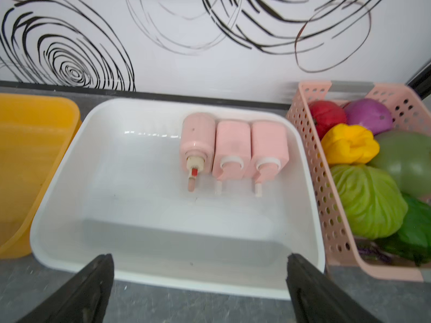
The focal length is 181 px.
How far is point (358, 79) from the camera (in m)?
0.390
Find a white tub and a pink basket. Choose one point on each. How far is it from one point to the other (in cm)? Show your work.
White tub: at (80, 194), depth ≈ 28.4 cm
Pink basket: at (311, 155), depth ≈ 29.0 cm
Gap across the image ≈ 37.1 cm
Depth gap = 29.0 - 28.4 = 0.6 cm
Straight-line distance = √(gap across the image² + depth gap²) = √(37.1² + 0.6²) = 37.1 cm
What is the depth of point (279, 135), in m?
0.278
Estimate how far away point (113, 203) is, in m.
0.303
